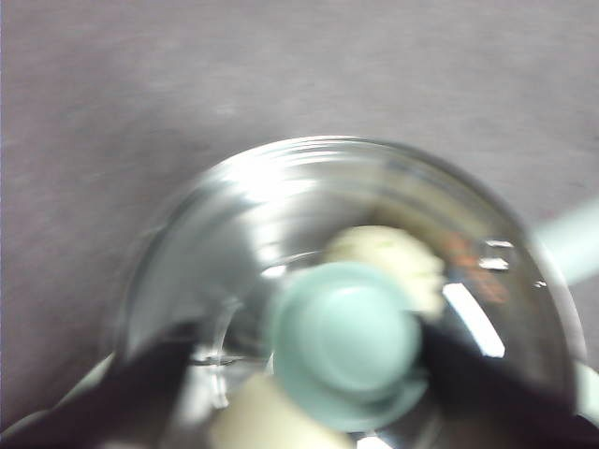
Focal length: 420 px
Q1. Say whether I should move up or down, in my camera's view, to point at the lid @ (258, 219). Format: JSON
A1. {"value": "up"}

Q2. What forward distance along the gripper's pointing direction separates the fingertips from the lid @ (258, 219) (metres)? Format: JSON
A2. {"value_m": 0.047}

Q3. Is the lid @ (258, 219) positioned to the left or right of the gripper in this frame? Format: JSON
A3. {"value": "left"}

